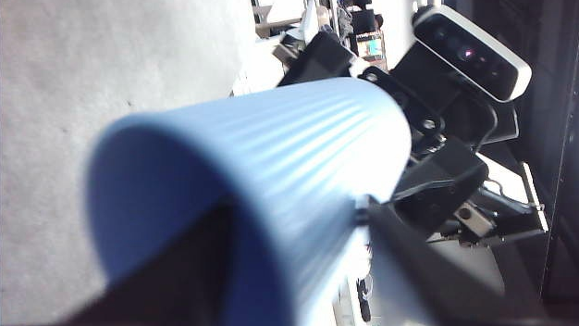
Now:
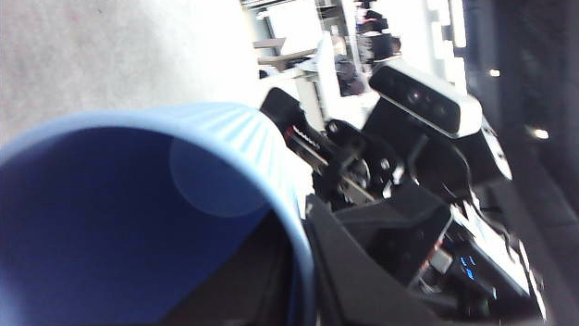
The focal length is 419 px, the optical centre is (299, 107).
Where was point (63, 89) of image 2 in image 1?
[97, 16]
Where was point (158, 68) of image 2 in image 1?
[173, 11]
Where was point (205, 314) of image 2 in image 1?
on the gripper
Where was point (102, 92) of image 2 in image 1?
[128, 25]
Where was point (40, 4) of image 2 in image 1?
out of view
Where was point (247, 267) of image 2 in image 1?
on the gripper
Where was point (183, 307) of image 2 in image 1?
on the gripper
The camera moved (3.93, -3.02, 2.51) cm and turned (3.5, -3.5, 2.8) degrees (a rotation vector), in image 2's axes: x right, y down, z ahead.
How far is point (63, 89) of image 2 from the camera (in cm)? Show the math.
In image 1: (97, 16)
Lens distortion: small
Corrected for the turn = (97, 16) rotated by (-3.5, 3.5, -2.8) degrees = (126, 53)
Shift in x = 126 - 63 = 63 px
Pixels from centre = 126 - 299 = -173 px
Depth = (focal length * move right - pixels from centre * move ahead) / shift = (419 * 3.93 - (-173) * 2.51) / 63 = (1646.67 - (-434.23)) / 63 = 2080.9 / 63 = 33.0 cm
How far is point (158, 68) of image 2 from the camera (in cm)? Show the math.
In image 1: (173, 11)
Lens distortion: small
Corrected for the turn = (173, 11) rotated by (-3.5, 3.5, -2.8) degrees = (198, 44)
Shift in x = 198 - 158 = 40 px
Pixels from centre = 198 - 299 = -101 px
Depth = (focal length * move right - pixels from centre * move ahead) / shift = (419 * 3.93 - (-101) * 2.51) / 40 = (1646.67 - (-253.51)) / 40 = 1900.18 / 40 = 47.5 cm
